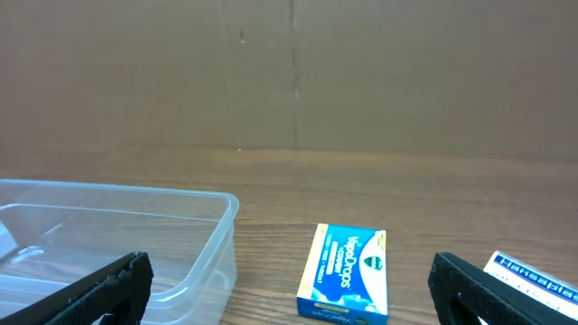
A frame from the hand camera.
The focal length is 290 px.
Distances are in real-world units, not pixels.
distance between pixel column 358, row 225 and pixel column 547, row 143 - 43.5 cm
distance between pixel column 349, row 268 and pixel column 210, row 89 - 47.2 cm
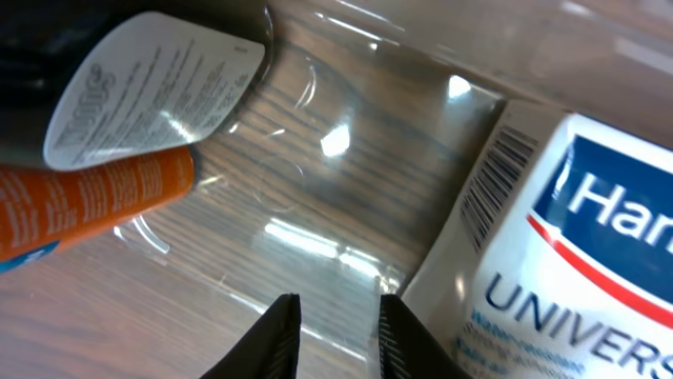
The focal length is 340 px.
distance between pixel column 588, row 56 and pixel column 290, row 331 - 11.0 cm
distance between pixel column 644, row 122 and pixel column 296, row 218 - 11.2 cm
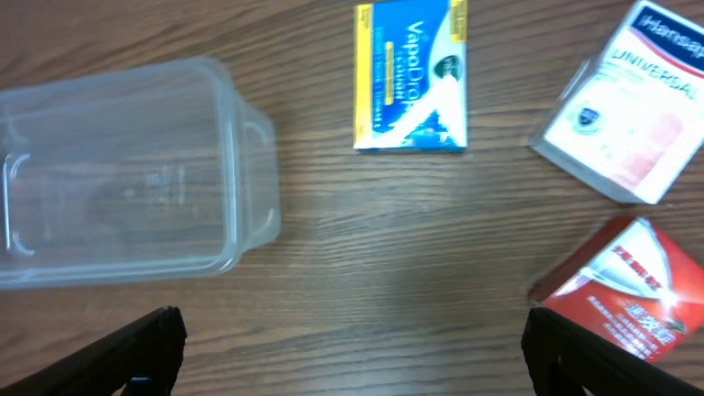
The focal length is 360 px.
distance between pixel column 22, row 228 and pixel column 351, row 130 - 34.8 cm
distance between pixel column 668, row 136 and pixel column 18, row 352 - 57.7 cm
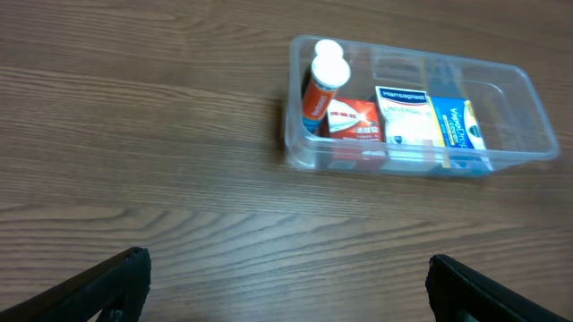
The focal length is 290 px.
distance between pixel column 235, row 254 and pixel column 60, row 127 - 24.0 cm
distance between pixel column 220, row 80 and pixel column 543, row 73 - 60.5 cm
